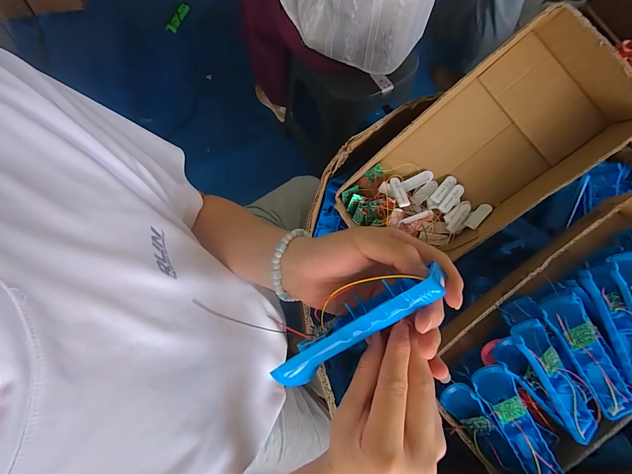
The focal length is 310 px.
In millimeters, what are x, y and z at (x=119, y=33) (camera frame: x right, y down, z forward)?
(-988, -1026, 1551)

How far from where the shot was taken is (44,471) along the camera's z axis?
0.14 meters

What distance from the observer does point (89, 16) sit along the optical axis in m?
1.51

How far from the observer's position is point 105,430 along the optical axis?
0.17 metres

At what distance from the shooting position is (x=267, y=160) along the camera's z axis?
5.004 feet

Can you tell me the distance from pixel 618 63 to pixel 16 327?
0.68 metres

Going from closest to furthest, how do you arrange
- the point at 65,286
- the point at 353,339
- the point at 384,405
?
the point at 65,286 → the point at 384,405 → the point at 353,339

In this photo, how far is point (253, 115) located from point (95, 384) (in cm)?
149.1

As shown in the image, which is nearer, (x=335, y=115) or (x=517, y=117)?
(x=517, y=117)

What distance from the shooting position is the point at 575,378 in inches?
17.02

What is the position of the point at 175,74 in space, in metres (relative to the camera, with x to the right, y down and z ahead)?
(-0.733, -0.849, 1.605)

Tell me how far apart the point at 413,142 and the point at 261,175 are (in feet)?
3.59

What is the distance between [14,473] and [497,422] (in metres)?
0.50

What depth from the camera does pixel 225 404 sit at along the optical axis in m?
0.30

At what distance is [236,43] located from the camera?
1.51 meters

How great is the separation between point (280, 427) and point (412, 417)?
1.478 ft

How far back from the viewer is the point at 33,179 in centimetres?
17.5

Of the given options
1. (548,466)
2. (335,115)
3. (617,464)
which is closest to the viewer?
(548,466)

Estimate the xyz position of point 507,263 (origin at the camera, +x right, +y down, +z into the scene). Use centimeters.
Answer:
(33.7, 4.7, 54.1)

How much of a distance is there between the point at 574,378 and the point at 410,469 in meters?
0.40

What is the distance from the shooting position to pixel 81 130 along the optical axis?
0.21m

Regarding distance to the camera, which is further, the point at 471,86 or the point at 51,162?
the point at 471,86
